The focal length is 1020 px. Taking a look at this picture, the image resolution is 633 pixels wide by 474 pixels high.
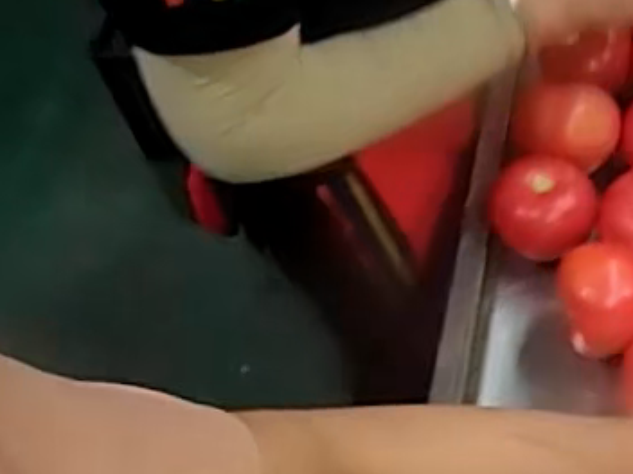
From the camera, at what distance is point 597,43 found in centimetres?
72.4

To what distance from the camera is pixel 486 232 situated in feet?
2.308

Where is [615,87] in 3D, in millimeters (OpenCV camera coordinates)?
(224, -113, 744)

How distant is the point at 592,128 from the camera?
678 millimetres

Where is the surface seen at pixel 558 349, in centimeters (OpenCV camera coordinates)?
(16.3, 7.7, 68.5)

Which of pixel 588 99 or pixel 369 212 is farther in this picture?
pixel 369 212

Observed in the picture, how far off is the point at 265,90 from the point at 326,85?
0.044 metres

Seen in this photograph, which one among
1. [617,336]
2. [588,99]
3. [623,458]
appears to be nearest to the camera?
[623,458]

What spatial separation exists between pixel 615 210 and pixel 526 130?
9.0 cm

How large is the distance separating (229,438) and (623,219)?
34.3 centimetres

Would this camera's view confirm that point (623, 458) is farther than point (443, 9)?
No

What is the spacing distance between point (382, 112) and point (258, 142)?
82mm

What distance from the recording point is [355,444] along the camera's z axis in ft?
1.491

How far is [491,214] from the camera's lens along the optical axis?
67.8 centimetres

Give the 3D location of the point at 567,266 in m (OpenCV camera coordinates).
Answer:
(0.156, 0.019, 0.628)

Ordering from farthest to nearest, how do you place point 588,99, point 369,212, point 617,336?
point 369,212, point 588,99, point 617,336

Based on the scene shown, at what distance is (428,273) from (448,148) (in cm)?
11.6

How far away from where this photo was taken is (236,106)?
1.855 feet

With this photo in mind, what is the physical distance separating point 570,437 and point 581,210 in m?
0.262

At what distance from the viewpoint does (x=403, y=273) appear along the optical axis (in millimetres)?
814

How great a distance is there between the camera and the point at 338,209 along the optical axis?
30.46 inches

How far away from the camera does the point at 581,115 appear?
678 mm

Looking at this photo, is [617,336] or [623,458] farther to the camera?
[617,336]
